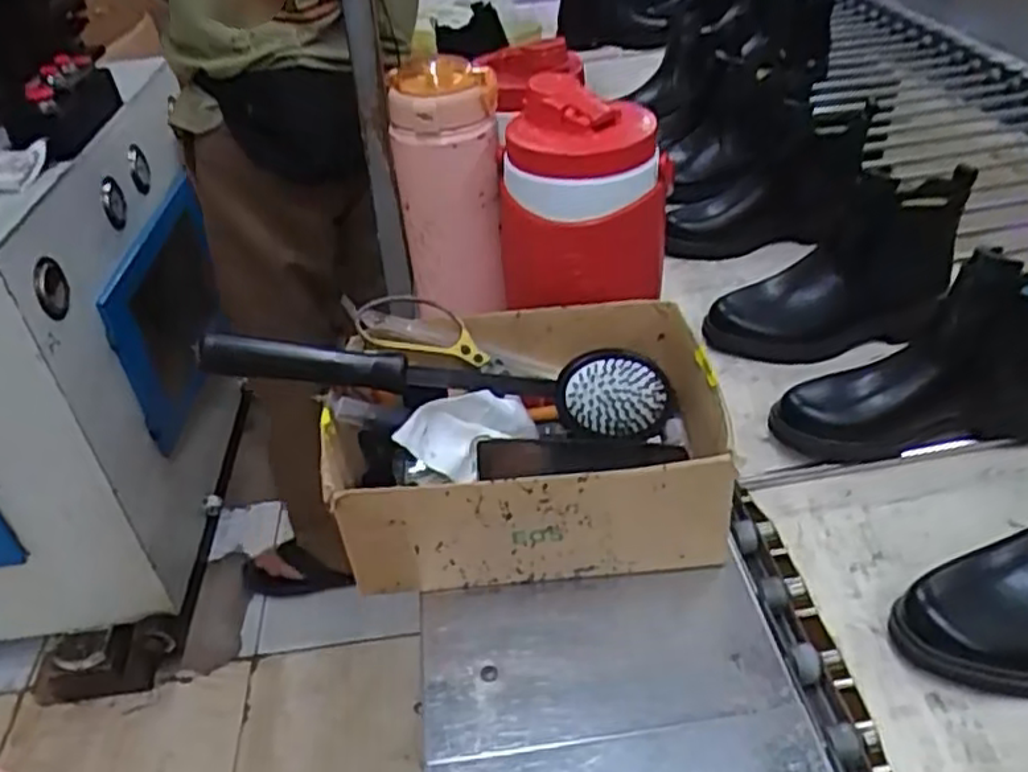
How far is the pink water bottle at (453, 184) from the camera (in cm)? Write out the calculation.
Endpoints: (440, 55), (451, 311)
Real size ≈ 24.4 cm
Apparent size = √((451 − 440)² + (311 − 55)²) = 256 px
Focal length ≈ 800 px
Distance = focal length × real size ÷ apparent size = 800 × 24.4 ÷ 256 = 76.2 cm
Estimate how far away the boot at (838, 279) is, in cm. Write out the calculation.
Endpoints: (746, 359), (976, 169)
Real size ≈ 29.2 cm
Apparent size = √((976 − 746)² + (359 − 169)²) = 298 px
Distance = focal length × real size ÷ apparent size = 800 × 29.2 ÷ 298 = 78.4 cm
